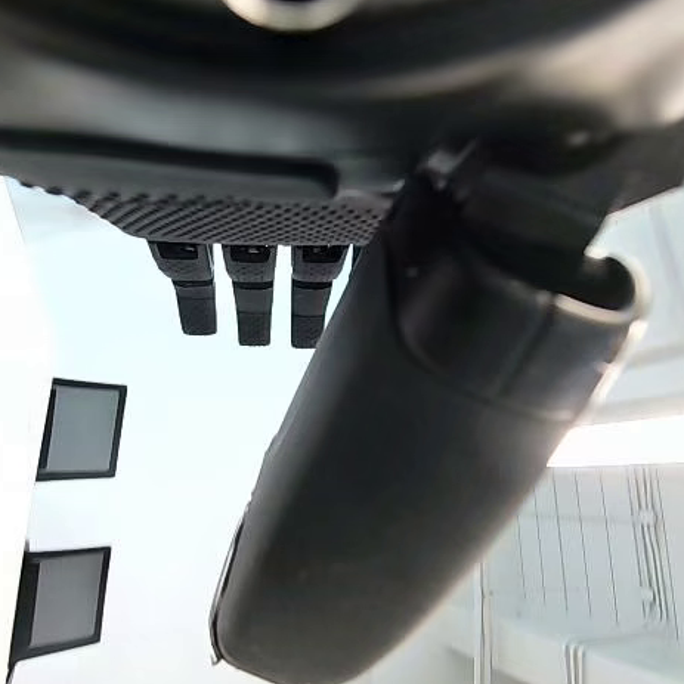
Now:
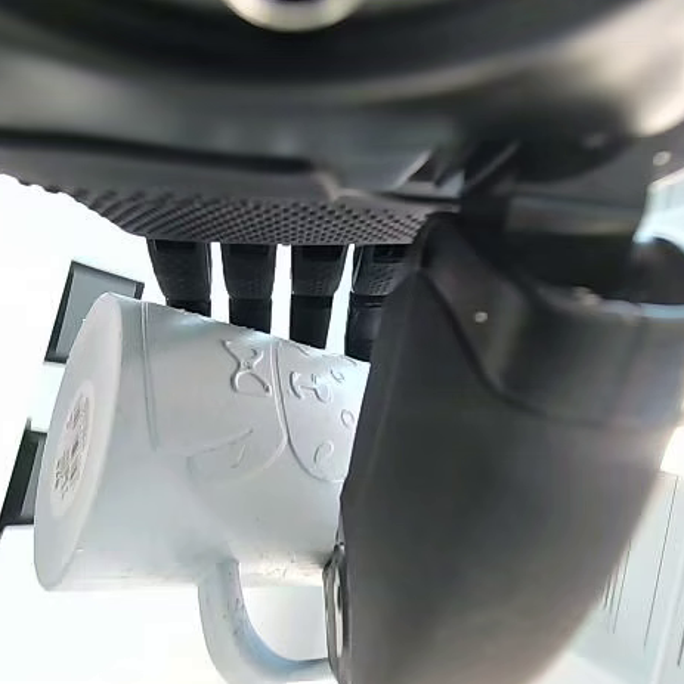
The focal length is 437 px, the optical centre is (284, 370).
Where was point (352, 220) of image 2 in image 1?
on the gripper
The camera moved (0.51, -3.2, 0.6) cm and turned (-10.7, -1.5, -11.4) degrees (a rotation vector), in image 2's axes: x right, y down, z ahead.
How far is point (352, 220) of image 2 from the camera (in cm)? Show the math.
Same point in image 1: it moves with the camera, so can't triangulate
Depth by eye ≈ 7.0 cm
